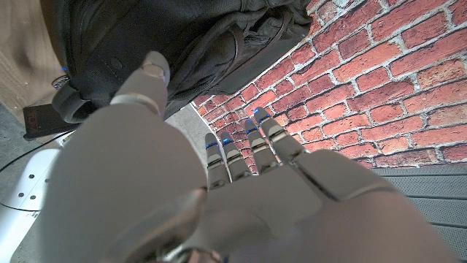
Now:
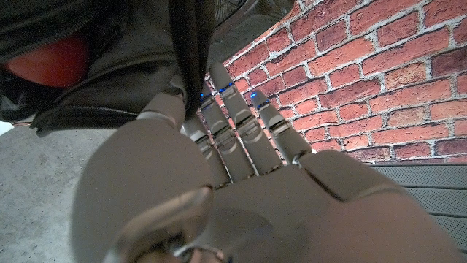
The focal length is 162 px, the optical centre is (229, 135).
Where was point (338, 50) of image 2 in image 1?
[363, 56]
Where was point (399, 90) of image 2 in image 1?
[437, 88]
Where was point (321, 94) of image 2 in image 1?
[349, 99]
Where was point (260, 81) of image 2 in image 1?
[286, 91]
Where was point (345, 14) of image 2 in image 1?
[366, 24]
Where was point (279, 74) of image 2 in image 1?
[305, 83]
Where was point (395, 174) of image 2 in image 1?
[444, 179]
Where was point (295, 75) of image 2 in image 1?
[320, 83]
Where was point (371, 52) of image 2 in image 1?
[398, 55]
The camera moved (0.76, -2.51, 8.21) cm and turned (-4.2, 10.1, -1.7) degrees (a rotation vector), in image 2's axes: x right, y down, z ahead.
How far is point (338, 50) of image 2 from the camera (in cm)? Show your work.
In image 1: (363, 56)
Lens distortion: small, but non-square pixels can throw off triangulation
Depth ≈ 53.5 cm
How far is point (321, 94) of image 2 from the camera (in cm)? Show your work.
In image 1: (349, 99)
Lens distortion: small
Without the rotation = (349, 99) rotated by (4.2, -10.1, 1.7) degrees = (312, 94)
Shift in x = 312 − 321 = -9 px, too small to triangulate
Depth ≈ 63.6 cm
